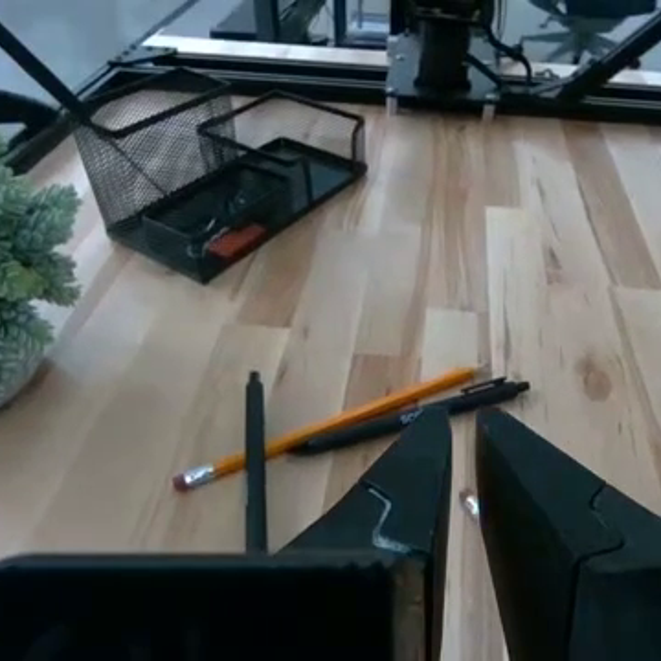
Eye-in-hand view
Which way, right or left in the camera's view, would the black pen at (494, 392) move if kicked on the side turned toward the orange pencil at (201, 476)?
right

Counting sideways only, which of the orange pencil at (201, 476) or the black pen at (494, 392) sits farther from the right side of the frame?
the orange pencil

